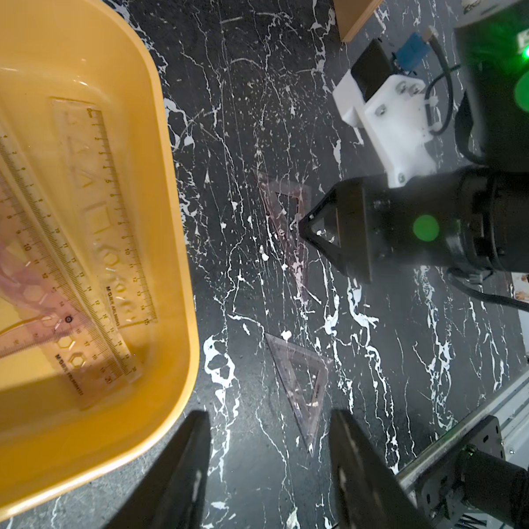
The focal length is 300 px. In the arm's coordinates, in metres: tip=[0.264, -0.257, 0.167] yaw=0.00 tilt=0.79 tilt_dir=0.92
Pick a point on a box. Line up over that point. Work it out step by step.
Box: pixel (179, 284)
Spot straight below the gripper: (189, 370)
Offset right in the picture ~ -0.007 m
Offset up in the picture ~ 0.048 m
Picture right, in the arm's axes = (cos(yaw), sin(yaw)) = (cos(0.00), sin(0.00)) = (1.000, 0.000)
Picture up, in the arm's axes = (-sin(yaw), cos(yaw)) = (0.000, 1.000)
Move = offset right * picture right + offset up * picture up = -0.007 * (1.000, 0.000) + 0.048 * (0.000, 1.000) = (-0.007, 0.048) m
Target = tip + move = (0.264, -0.257) + (-0.007, 0.048) = (0.257, -0.209) m
Distance to move = sqrt((-0.007)**2 + 0.048**2) = 0.049 m
Already lined up (within 0.02 m)? 0.049 >= 0.02, so no
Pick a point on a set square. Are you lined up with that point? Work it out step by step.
Set square: pixel (301, 389)
Spot straight below the gripper: (189, 370)
Offset right in the picture ~ 0.128 m
Offset up in the picture ~ -0.042 m
Picture right, in the arm's axes = (cos(yaw), sin(yaw)) = (cos(0.00), sin(0.00)) = (1.000, 0.000)
Picture up, in the arm's axes = (-sin(yaw), cos(yaw)) = (0.000, 1.000)
Move = offset right * picture right + offset up * picture up = 0.128 * (1.000, 0.000) + (-0.042) * (0.000, 1.000) = (0.128, -0.042) m
Target = tip + move = (0.264, -0.257) + (0.128, -0.042) = (0.392, -0.299) m
Distance to move = sqrt(0.128**2 + (-0.042)**2) = 0.135 m
Lined up (within 0.02 m)? 0.135 >= 0.02, so no
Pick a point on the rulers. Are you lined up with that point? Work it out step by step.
Rulers: pixel (42, 215)
Spot straight below the gripper: (189, 370)
Offset right in the picture ~ -0.083 m
Offset up in the picture ~ 0.091 m
Picture right, in the arm's axes = (cos(yaw), sin(yaw)) = (cos(0.00), sin(0.00)) = (1.000, 0.000)
Picture up, in the arm's axes = (-sin(yaw), cos(yaw)) = (0.000, 1.000)
Move = offset right * picture right + offset up * picture up = -0.083 * (1.000, 0.000) + 0.091 * (0.000, 1.000) = (-0.083, 0.091) m
Target = tip + move = (0.264, -0.257) + (-0.083, 0.091) = (0.181, -0.166) m
Distance to move = sqrt((-0.083)**2 + 0.091**2) = 0.123 m
Lined up (within 0.02 m)? 0.123 >= 0.02, so no
